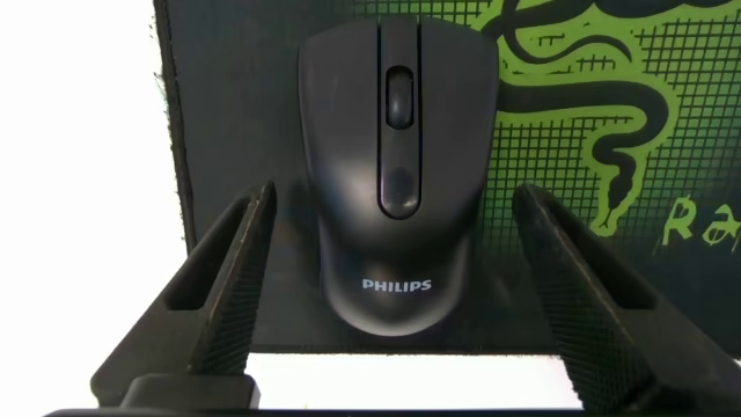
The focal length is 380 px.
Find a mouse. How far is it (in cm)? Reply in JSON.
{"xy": [400, 71], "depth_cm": 9.8}
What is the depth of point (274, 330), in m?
0.15
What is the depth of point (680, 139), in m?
0.13
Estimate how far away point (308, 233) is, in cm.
14.3
